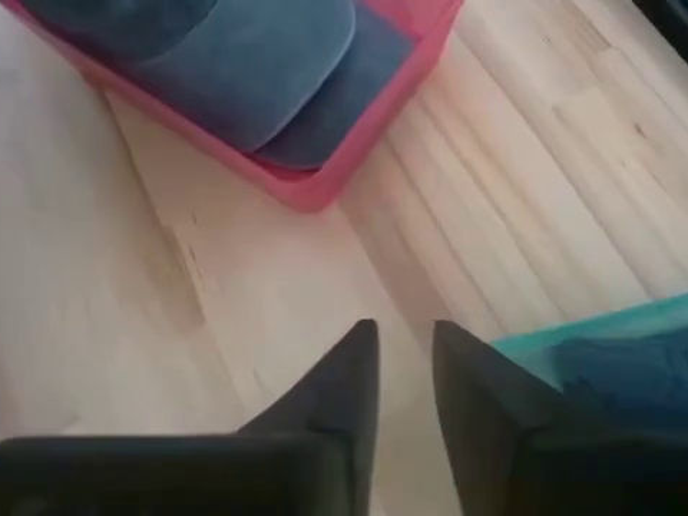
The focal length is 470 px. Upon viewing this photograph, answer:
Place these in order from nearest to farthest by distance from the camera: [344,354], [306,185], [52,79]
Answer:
[344,354] < [306,185] < [52,79]

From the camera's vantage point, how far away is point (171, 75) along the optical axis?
0.286 m

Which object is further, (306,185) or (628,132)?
(628,132)

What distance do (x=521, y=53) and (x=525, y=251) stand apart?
155mm

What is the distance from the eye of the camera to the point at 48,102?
357 mm

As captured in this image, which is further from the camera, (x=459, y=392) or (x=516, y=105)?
(x=516, y=105)

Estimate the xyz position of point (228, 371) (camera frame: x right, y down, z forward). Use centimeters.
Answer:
(-7.1, 7.1, 29.2)

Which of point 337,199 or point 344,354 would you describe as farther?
point 337,199

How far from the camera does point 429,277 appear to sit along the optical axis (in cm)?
30.0

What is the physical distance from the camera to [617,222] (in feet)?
0.988

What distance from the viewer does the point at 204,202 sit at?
325 mm

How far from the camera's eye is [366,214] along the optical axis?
315 millimetres

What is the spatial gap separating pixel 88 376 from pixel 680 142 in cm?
42.6

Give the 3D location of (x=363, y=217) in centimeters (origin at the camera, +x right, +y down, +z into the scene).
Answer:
(1.3, -2.7, 31.5)

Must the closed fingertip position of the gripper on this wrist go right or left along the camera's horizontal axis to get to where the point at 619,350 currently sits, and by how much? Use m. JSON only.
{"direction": "right", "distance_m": 0.131}

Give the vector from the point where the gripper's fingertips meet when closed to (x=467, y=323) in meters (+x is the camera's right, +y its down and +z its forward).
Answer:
(0.063, 0.022, 0.182)

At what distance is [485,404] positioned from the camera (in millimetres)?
73

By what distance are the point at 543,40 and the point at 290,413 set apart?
1.219 feet

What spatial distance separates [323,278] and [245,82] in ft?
0.422

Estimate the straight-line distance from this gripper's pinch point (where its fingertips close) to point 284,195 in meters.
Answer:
0.194

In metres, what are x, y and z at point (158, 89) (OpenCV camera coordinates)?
(-0.116, -0.105, 0.296)

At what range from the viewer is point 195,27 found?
270 millimetres

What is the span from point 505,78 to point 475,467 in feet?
1.055

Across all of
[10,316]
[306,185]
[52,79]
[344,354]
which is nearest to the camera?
[344,354]

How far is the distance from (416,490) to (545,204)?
200 mm

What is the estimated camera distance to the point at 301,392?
70 millimetres

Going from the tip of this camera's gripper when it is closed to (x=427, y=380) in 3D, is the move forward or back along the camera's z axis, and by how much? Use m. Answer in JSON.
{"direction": "forward", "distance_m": 0.173}
